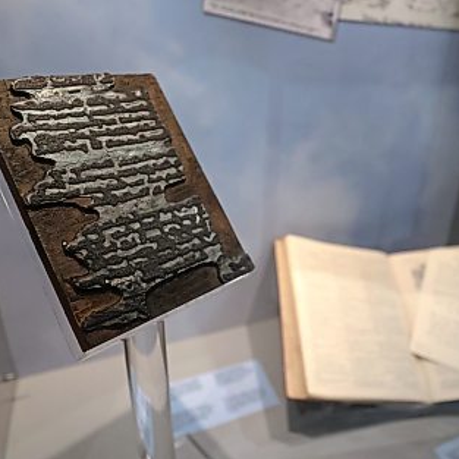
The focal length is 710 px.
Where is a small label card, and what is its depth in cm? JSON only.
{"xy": [220, 396], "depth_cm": 71.5}
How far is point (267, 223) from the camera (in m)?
0.789
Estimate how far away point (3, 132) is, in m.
0.471
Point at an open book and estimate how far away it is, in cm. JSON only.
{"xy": [406, 324], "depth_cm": 75.9}
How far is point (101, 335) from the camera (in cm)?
45.0
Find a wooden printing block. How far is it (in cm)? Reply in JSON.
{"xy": [109, 197], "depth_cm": 48.1}
